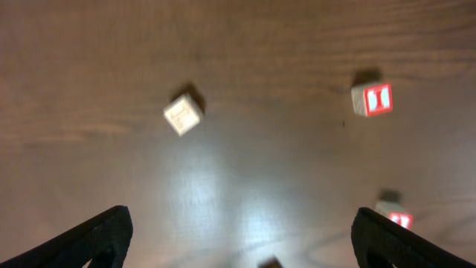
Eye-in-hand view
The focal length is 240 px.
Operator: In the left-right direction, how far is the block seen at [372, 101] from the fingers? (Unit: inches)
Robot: right: 6 in
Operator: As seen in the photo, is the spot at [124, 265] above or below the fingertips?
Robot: below
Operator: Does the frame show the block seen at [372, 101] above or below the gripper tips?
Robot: above
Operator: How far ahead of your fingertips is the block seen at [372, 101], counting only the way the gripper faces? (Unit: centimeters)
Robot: 18 cm
